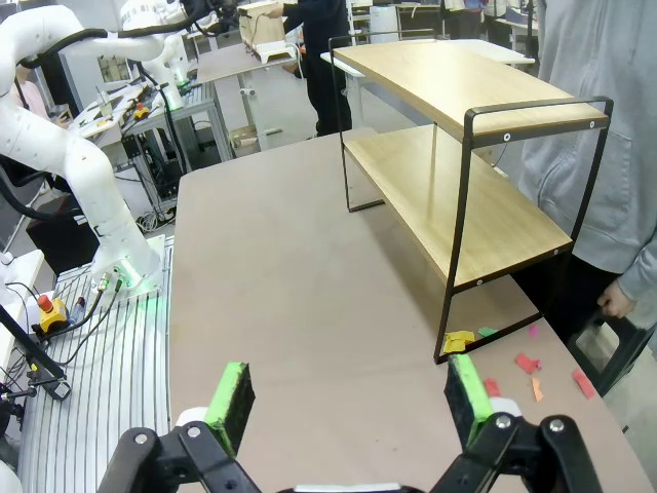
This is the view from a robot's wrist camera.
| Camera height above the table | 47.2 centimetres |
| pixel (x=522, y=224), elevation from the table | 16.1 centimetres |
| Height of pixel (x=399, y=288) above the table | 0.0 centimetres |
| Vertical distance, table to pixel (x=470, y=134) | 34.5 centimetres |
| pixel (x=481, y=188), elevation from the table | 16.1 centimetres |
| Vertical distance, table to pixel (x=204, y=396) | 0.0 centimetres |
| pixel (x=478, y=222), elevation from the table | 16.0 centimetres |
